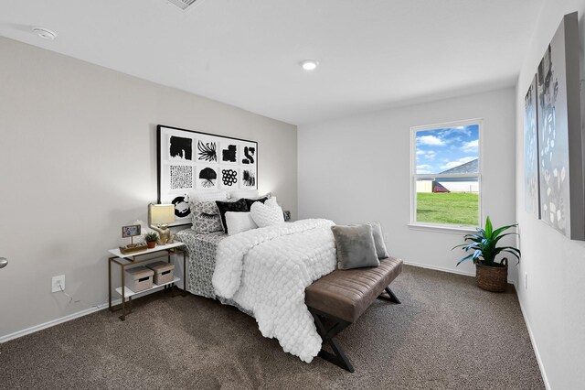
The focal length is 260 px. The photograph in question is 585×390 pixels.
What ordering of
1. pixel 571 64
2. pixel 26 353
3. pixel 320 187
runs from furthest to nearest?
pixel 320 187 → pixel 26 353 → pixel 571 64

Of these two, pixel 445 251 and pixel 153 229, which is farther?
pixel 445 251

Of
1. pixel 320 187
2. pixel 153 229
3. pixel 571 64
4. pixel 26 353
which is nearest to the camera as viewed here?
pixel 571 64

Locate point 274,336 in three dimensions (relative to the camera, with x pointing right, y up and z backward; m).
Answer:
(-0.14, -1.11, -2.03)

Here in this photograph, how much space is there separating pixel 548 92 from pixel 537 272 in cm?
135

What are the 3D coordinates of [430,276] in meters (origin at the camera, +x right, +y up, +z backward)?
(1.92, -1.12, -3.59)

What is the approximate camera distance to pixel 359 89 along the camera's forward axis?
11.0ft

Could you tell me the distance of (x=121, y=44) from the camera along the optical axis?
2.28 meters

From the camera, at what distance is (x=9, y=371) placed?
1.81m

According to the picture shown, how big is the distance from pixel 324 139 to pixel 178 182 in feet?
9.19

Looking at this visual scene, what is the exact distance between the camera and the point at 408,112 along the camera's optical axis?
13.3ft

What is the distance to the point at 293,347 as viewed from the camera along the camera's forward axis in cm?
190

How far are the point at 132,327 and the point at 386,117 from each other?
4308 mm

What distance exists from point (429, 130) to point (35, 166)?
188 inches

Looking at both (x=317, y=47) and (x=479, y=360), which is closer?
(x=479, y=360)

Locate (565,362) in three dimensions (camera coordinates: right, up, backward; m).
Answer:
(1.35, -0.83, -1.28)

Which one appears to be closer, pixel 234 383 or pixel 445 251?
pixel 234 383

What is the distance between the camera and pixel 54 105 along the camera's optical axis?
240 centimetres

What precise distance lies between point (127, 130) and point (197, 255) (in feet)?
5.25

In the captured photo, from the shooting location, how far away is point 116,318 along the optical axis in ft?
8.23

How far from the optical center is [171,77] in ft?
9.75

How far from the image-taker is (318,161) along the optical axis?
5.07 metres

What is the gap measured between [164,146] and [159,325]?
2.00 m
